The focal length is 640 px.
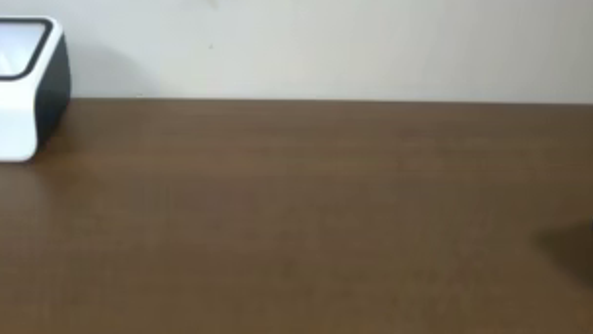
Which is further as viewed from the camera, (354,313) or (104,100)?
(104,100)

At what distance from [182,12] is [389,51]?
19.8cm

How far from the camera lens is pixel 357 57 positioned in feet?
2.001

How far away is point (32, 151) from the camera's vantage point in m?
0.504

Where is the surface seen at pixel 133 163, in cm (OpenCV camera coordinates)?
(-13.4, -0.3, 51.0)

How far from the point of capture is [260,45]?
0.605m

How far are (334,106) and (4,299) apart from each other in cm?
35.7

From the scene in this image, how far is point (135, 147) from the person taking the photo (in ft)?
1.755

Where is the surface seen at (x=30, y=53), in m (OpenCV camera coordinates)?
(-0.225, -0.095, 0.518)

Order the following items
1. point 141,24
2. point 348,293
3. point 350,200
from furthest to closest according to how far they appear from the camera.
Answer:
1. point 141,24
2. point 350,200
3. point 348,293

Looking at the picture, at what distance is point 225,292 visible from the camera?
37.4 cm

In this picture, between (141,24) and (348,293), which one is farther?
(141,24)

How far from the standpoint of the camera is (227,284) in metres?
0.381

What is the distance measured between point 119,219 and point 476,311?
0.792 feet

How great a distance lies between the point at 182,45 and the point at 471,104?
0.932 ft

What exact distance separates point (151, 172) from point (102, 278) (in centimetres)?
13.3

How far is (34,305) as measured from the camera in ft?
1.173

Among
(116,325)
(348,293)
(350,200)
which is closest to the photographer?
(116,325)

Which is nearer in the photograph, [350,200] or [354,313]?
[354,313]

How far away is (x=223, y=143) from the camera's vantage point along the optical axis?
1.788ft

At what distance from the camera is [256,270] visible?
394 millimetres

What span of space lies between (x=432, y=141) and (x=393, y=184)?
8.6cm

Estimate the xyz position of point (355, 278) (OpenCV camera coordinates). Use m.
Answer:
(0.035, 0.068, 0.389)
